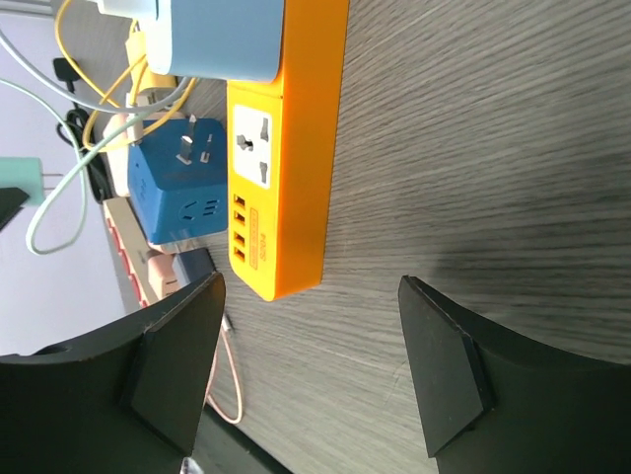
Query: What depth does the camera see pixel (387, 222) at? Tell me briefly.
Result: Maybe 6.5 inches.
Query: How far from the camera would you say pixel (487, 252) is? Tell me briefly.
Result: It's 5.2 inches away.
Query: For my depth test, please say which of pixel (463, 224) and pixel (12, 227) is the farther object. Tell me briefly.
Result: Pixel (12, 227) lies farther out.
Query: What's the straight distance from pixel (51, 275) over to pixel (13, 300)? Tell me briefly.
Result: Somewhere around 3.0 inches.
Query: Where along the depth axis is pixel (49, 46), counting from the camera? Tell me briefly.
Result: Close to 30.5 inches.
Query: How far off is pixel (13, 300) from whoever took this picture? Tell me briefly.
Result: 28.5 inches.
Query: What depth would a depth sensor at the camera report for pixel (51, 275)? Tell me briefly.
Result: The depth is 29.9 inches.
